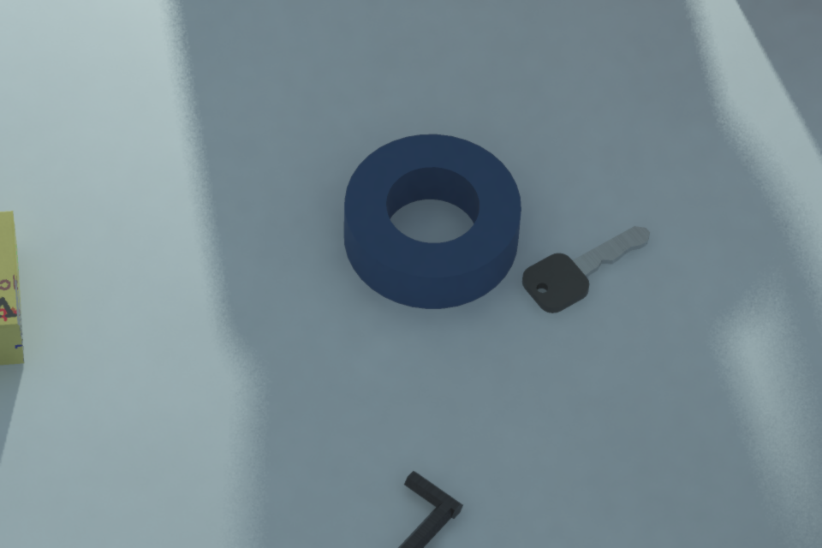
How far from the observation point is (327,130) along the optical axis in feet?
4.033

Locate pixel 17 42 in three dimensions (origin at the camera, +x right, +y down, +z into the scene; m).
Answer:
(-0.141, -0.083, 1.248)

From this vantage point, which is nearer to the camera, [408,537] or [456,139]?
[408,537]

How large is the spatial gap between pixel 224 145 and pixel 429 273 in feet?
0.325

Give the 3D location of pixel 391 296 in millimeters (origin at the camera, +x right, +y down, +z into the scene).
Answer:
(-7, 8, 1187)

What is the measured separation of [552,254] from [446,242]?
41 mm

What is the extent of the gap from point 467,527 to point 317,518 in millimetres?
49

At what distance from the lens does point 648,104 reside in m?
1.240

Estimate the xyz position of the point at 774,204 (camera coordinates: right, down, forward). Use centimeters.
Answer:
(12.7, -2.4, 121.6)

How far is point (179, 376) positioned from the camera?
116.9cm

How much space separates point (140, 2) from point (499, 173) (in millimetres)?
157

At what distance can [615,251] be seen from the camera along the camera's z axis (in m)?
1.199

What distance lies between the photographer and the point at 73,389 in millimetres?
1164

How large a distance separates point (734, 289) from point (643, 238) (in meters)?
0.036

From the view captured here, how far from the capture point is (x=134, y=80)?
124.0cm

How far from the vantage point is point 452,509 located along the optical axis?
1136 mm

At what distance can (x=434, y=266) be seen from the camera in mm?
1174

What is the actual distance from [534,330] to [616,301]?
31 millimetres

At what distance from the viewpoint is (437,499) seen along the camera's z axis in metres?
1.138
